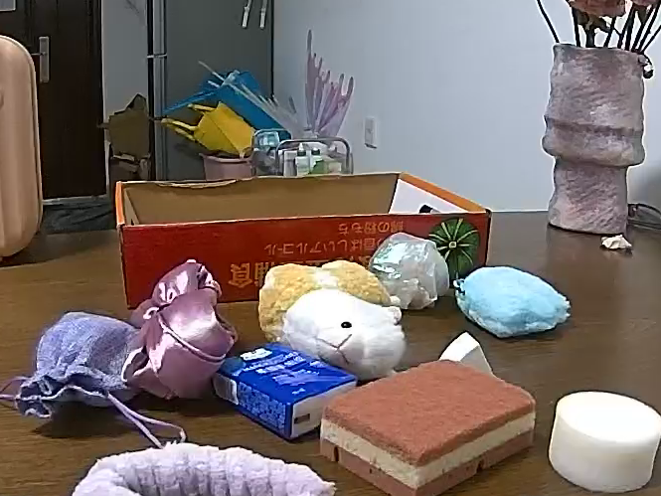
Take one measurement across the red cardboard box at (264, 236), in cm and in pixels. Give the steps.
Actual span ≈ 32.0 cm
Edge pixels: (121, 244), (489, 226)
Apparent span = √((489 − 121)² + (244 − 226)²) = 368 px
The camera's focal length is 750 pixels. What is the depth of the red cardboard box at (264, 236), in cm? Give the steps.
Distance = focal length × actual span ÷ apparent span = 750 × 32.0 ÷ 368 = 65.2 cm
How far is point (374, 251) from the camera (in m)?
0.629
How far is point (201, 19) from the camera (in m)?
3.088
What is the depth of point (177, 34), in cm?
307.8
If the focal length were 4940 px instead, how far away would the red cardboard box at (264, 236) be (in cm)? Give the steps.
Distance = focal length × actual span ÷ apparent span = 4940 × 32.0 ÷ 368 = 429.6 cm
